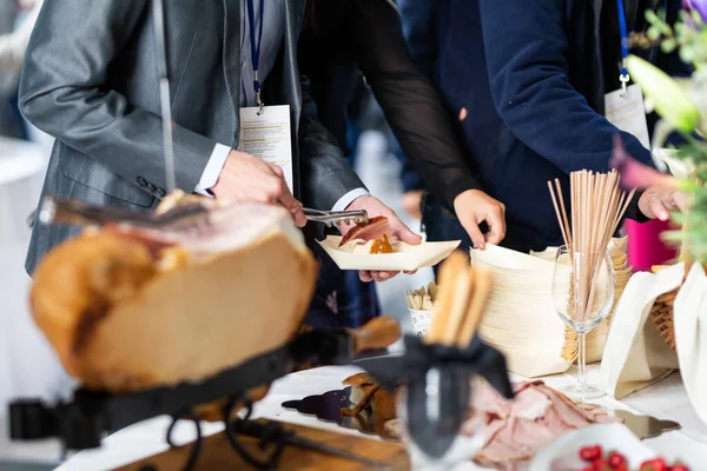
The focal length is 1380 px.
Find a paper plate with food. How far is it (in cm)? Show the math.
Pixel: (383, 249)
Edges: (319, 244), (453, 251)
Span in the image = √((453 - 319)² + (251 - 244)²) = 134 px
Real span ≈ 19.6 cm
Distance from the camera = focal length · real span / span in the image = 1380 · 19.6 / 134 = 201.9 cm
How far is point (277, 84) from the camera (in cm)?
224.8
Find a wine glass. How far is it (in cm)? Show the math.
Pixel: (582, 303)
Edges: (582, 252), (582, 400)
Span in the image = 400 - 252 = 148 px
Real span ≈ 18.8 cm
Distance from the camera = focal length · real span / span in the image = 1380 · 18.8 / 148 = 175.3 cm
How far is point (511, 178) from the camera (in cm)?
252.4
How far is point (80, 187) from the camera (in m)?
2.078
